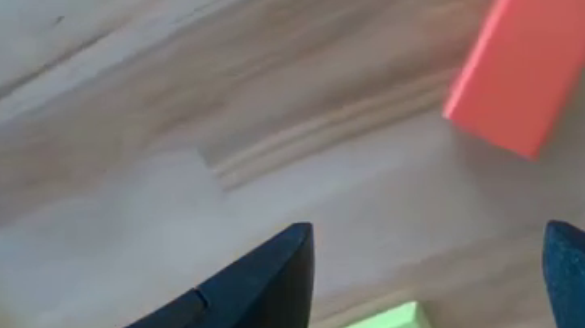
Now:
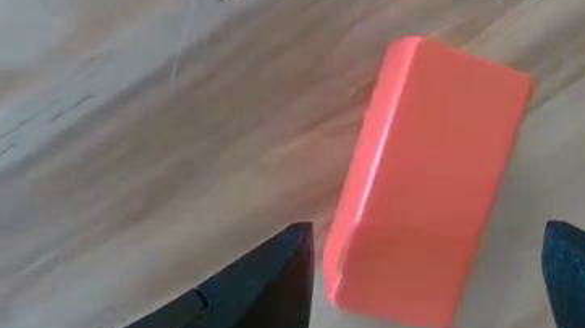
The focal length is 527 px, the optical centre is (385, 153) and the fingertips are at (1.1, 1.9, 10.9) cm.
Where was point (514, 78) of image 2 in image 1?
out of view
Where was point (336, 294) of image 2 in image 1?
[449, 115]
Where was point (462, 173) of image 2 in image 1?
[565, 34]
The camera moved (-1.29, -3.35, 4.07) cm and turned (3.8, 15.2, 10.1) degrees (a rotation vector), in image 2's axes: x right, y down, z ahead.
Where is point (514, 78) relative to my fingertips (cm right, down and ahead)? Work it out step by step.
Same point in image 1: out of view, so can't triangulate
Depth by eye ≈ 11.7 cm
Right of the camera = (x - centre x) * depth / focal length = (514 - 385) * 11.7 / 527 = 2.9 cm
Down from the camera = (y - centre y) * depth / focal length = (78 - 153) * 11.7 / 527 = -1.7 cm
Offset = (right, down, depth) - fingertips = (2.9, -1.7, 11.7) - (1.1, 1.9, 10.9) = (1.8, -3.6, 0.8) cm
Would the fingertips close on that exact spot? no
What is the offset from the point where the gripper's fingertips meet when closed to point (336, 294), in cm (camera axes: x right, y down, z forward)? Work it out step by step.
Same point in image 1: (449, 115)
Lens distortion: small
Without the rotation = (449, 115) rotated by (-3.8, -15.2, -10.1) degrees = (304, 152)
Shift in y = 152 - 294 = -142 px
Pixels from centre = 152 - 153 = -1 px
Depth = (focal length * move down - pixels from centre * move ahead) / shift = (527 * (-3.35) - (-1) * 4.07) / (-142) = (-1765.45 - (-4.07)) / (-142) = -1761.38 / (-142) = 12.4 cm
Right of the camera = (x - centre x) * depth / focal length = (336 - 385) * 12.4 / 527 = -1.2 cm
Down from the camera = (y - centre y) * depth / focal length = (294 - 153) * 12.4 / 527 = 3.3 cm
Offset = (right, down, depth) - fingertips = (-1.2, 3.3, 12.4) - (1.1, 1.9, 10.9) = (-2.3, 1.4, 1.5) cm
Would the fingertips close on that exact spot? no
